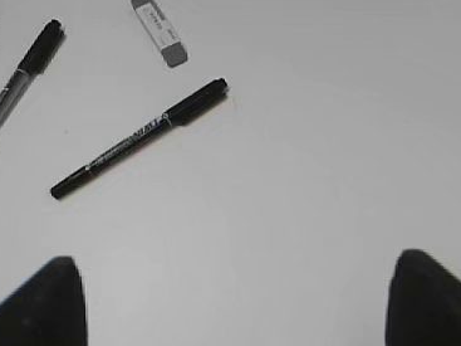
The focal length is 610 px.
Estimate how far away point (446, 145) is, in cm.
40.8
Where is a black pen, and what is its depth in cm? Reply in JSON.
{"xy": [205, 98], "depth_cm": 42.2}
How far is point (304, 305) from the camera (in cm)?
36.4
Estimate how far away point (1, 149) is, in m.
0.421
